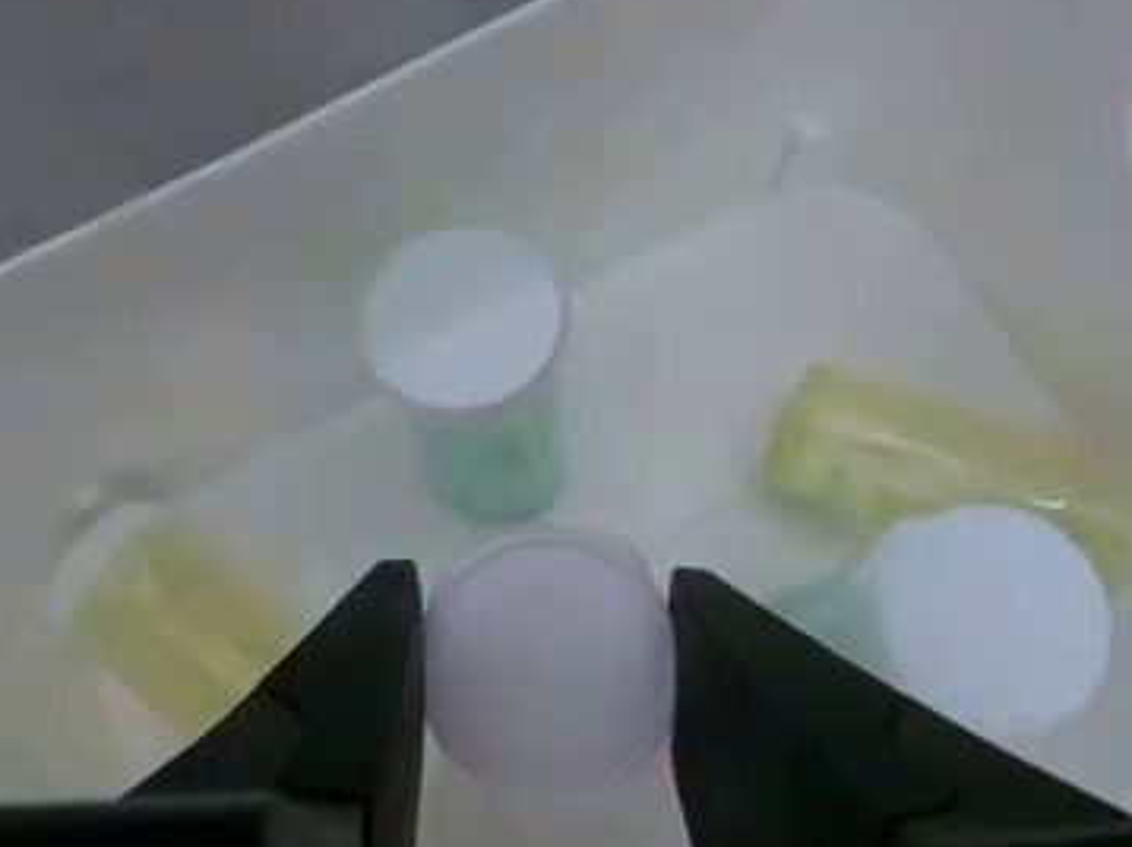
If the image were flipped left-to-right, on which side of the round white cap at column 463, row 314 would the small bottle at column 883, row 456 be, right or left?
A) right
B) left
B)
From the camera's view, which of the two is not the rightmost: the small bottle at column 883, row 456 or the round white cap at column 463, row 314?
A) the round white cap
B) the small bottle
A)
